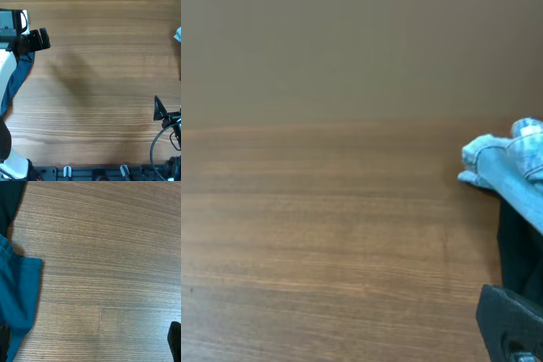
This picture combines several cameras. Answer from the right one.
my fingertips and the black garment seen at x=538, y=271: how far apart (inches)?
Roughly 10in

